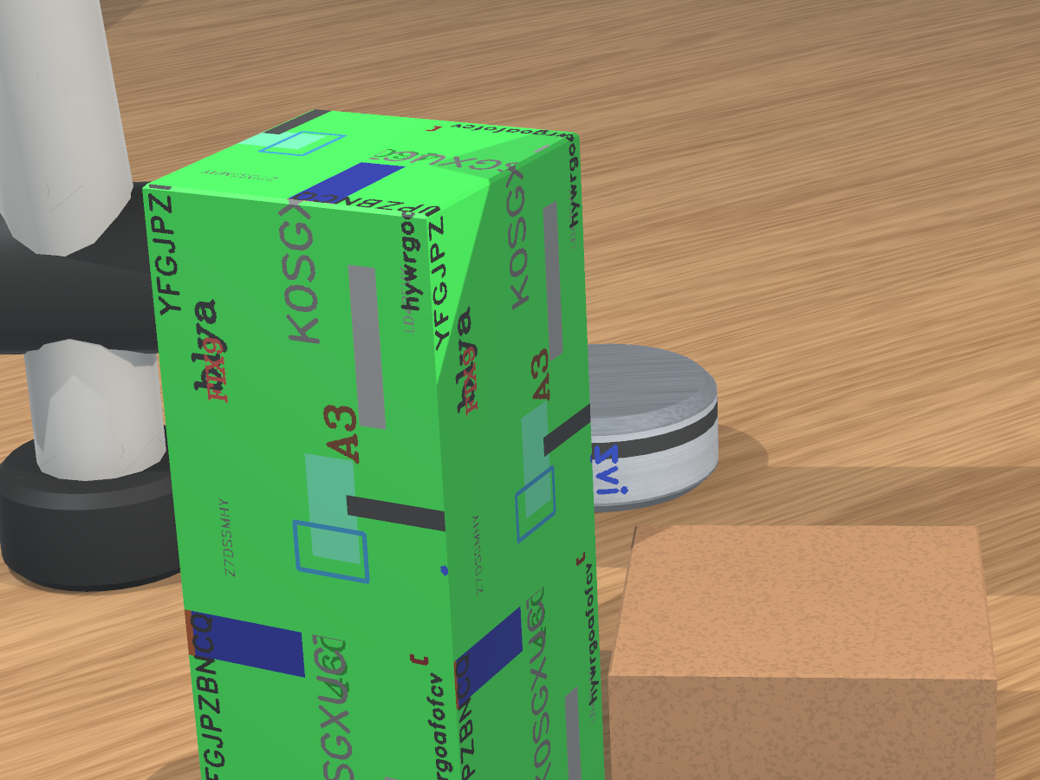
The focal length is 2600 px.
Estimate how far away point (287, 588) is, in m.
0.556
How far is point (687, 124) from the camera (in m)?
1.396
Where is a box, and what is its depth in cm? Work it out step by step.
Pixel: (803, 655)
Edges: (612, 652), (993, 652)
Size in pixels = 993 - 612 = 381 px
True size ≈ 9.7 cm
Depth = focal length × true size / size in pixels = 2600 × 9.7 / 381 = 66.2 cm
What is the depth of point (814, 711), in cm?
66.1
